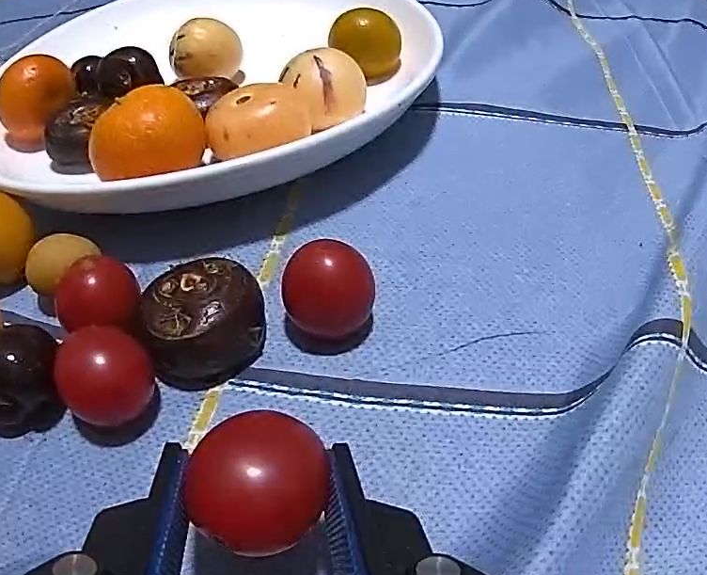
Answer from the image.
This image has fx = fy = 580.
Of the point at (600, 215) and the point at (331, 332), the one with the larger depth is the point at (600, 215).
Checking the point at (398, 573) against the point at (527, 60), the farther from the camera turns out to be the point at (527, 60).
Measured from the camera, the farther of the point at (49, 346) and the point at (699, 10) is the point at (699, 10).
The range from the camera to the point at (77, 394) is 14.7 cm.
